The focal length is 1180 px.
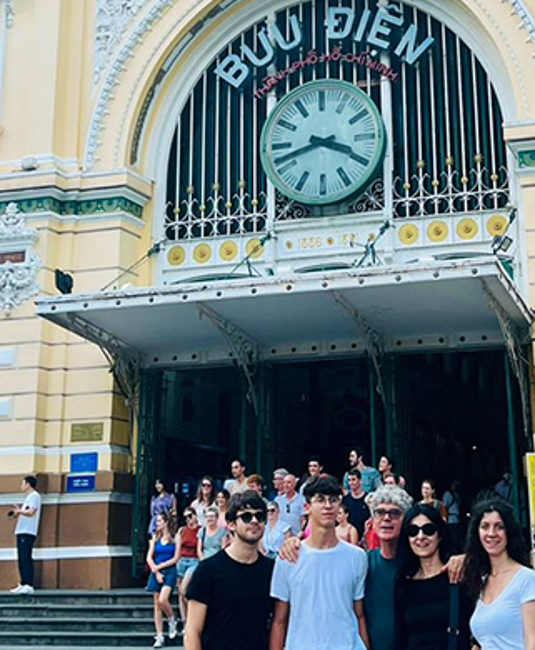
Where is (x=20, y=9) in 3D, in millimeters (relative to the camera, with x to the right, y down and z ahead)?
(-4876, -6249, 23241)

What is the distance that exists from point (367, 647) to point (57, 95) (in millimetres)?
17862

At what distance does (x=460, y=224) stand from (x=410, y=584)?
14.6 m

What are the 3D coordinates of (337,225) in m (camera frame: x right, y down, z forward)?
(1.25, -1.77, 20.97)

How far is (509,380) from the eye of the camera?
61.8ft

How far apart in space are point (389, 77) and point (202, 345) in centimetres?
588

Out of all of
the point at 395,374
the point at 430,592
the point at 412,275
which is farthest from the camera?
the point at 395,374

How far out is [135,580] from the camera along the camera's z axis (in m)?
21.2

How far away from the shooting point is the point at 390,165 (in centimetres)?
2074

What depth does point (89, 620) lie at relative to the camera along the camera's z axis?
715 inches

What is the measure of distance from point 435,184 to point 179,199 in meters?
5.06

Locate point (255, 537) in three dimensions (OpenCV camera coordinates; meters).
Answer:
(-0.06, 1.14, 6.51)

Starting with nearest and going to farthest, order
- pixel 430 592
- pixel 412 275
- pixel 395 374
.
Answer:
pixel 430 592 → pixel 412 275 → pixel 395 374

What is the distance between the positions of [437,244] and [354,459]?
4720 millimetres

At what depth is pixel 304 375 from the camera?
2306 cm

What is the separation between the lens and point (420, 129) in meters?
20.7

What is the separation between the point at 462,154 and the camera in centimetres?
2051

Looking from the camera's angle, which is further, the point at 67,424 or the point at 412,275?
the point at 67,424

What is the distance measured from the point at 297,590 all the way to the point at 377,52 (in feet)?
53.7

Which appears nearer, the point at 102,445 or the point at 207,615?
the point at 207,615

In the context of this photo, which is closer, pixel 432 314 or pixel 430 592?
pixel 430 592

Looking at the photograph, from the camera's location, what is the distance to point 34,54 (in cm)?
2286

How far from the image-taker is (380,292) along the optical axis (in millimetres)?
17870
